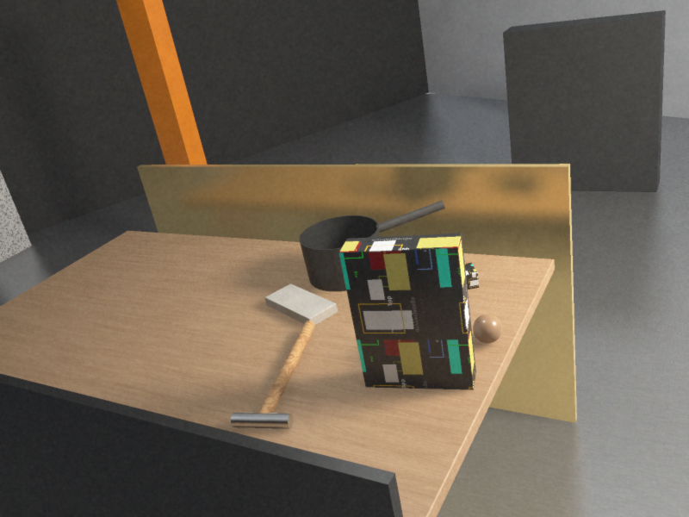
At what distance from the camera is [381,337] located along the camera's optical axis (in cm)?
117.5

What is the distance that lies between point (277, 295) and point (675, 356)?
133.5cm

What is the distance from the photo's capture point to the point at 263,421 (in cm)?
116.7

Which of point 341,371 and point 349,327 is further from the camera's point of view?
point 349,327

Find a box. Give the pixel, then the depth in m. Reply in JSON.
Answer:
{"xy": [301, 304], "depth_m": 1.521}

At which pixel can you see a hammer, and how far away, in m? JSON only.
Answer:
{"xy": [276, 390], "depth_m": 1.237}

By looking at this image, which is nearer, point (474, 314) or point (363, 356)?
point (363, 356)

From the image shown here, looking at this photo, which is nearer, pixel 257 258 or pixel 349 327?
pixel 349 327

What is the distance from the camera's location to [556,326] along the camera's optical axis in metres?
1.79

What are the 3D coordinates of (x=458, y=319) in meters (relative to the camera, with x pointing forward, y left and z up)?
(1.115, -0.193, -0.103)

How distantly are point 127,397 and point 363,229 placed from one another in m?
0.71

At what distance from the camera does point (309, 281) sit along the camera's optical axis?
167.1cm

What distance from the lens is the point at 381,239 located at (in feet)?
3.72

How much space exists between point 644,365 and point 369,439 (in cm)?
132.9

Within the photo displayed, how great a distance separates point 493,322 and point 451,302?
0.20 m

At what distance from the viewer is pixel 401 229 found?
74.10 inches

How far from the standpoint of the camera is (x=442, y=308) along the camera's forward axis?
43.84 inches

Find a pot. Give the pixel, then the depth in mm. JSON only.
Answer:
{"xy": [336, 235], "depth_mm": 1737}

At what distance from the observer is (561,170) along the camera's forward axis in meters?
1.58

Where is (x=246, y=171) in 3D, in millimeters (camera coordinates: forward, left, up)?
(2057, 305, 270)
